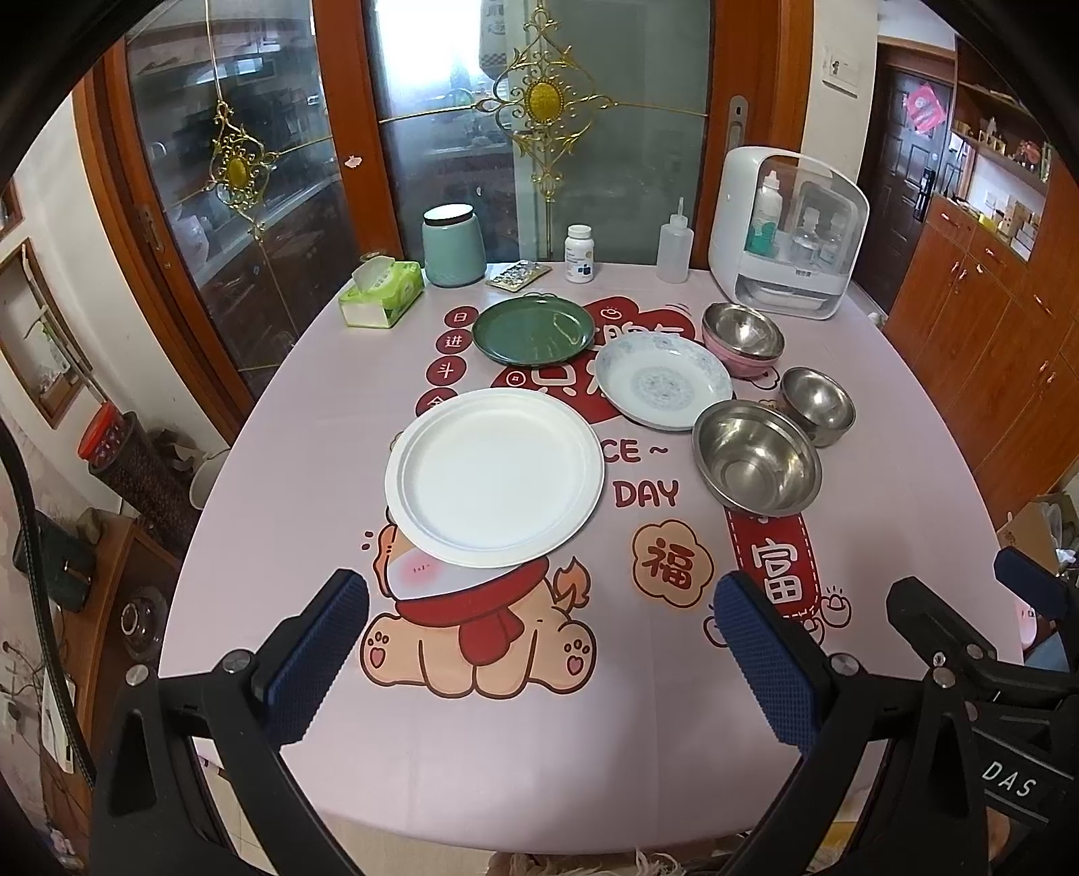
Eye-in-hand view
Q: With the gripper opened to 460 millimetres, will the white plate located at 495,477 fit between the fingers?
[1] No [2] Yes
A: 2
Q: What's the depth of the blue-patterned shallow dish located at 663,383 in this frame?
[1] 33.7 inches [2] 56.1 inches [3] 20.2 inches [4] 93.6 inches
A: 3
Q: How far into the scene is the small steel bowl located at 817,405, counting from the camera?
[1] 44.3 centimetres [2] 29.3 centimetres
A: 1
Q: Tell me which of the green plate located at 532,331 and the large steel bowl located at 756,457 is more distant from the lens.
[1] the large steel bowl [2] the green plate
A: 2
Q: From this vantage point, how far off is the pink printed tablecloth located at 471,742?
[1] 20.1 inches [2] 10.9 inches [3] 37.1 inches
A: 2
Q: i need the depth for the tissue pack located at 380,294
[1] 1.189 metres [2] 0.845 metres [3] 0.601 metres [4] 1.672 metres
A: 3
